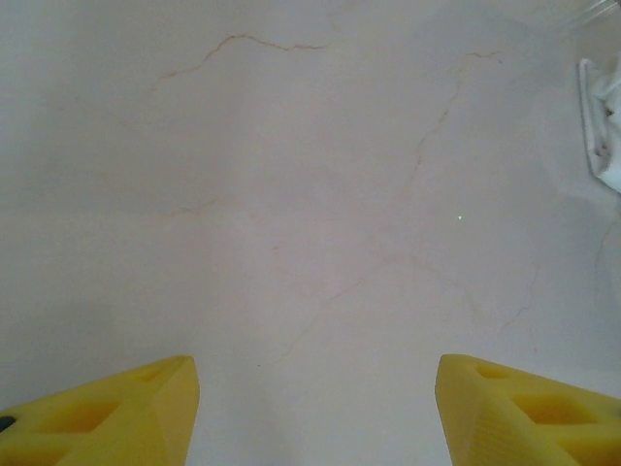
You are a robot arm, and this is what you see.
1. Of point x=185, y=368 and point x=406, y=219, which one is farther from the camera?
Point x=406, y=219
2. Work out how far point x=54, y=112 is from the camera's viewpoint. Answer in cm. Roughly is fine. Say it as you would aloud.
Seventeen centimetres
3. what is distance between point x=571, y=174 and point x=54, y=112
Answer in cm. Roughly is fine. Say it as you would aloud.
Forty-seven centimetres
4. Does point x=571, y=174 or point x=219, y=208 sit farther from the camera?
Point x=571, y=174
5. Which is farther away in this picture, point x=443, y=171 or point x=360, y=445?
Point x=443, y=171
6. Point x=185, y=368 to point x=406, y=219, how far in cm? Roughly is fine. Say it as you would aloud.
Twenty-one centimetres
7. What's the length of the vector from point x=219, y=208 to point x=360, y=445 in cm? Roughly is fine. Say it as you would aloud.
Fifteen centimetres
